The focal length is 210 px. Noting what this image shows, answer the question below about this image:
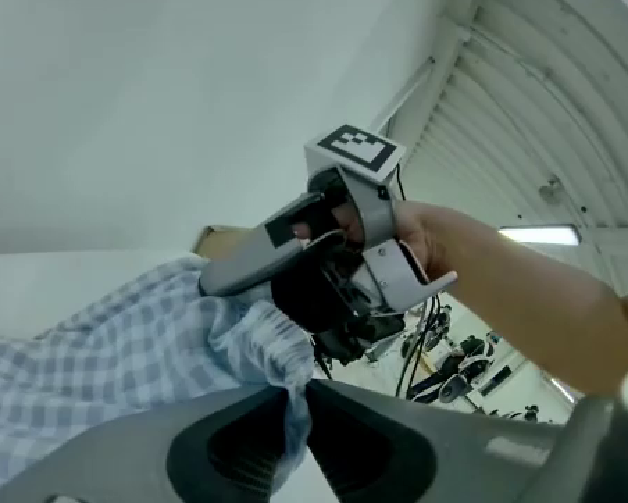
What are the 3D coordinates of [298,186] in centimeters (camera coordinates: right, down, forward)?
(-8.1, -33.8, 108.2)

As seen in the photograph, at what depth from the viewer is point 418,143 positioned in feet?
9.031

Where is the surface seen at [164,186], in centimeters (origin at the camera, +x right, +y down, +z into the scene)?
(-35.4, -16.5, 43.2)

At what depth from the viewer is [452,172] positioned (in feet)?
8.894

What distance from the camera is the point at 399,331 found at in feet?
5.909

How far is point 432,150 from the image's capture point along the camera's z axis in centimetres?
265.7

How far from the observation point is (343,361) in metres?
1.639

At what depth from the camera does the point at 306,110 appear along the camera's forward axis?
691 mm

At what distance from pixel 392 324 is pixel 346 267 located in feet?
6.401

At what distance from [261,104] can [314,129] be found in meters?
0.361

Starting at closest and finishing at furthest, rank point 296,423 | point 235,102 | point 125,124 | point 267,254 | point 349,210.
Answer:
point 296,423 < point 267,254 < point 349,210 < point 125,124 < point 235,102

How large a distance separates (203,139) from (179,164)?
0.270 feet

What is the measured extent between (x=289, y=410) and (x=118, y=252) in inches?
14.27

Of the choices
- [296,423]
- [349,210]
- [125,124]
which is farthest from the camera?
[125,124]

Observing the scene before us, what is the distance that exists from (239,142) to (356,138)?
0.505 m

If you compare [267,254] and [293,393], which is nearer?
[293,393]

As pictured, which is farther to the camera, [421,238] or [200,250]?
[200,250]

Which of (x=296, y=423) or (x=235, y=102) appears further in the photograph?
(x=235, y=102)

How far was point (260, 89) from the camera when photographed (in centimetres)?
47.3

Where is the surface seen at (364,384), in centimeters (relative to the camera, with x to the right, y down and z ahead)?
(63.9, 158.7, 221.2)

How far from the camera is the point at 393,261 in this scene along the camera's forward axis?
0.144 meters

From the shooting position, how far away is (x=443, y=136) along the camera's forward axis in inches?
88.39

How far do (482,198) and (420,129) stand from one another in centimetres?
130.0
